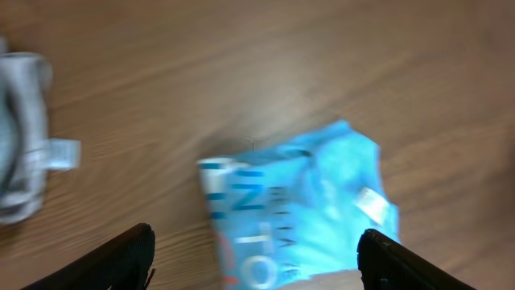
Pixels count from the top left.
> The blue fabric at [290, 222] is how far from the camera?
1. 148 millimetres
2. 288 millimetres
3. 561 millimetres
2.
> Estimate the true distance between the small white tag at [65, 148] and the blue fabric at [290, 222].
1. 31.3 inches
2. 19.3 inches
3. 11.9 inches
3.
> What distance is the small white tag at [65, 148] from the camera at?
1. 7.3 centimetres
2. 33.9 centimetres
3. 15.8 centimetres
2.
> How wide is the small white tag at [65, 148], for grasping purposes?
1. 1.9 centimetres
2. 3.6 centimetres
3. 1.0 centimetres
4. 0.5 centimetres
2.
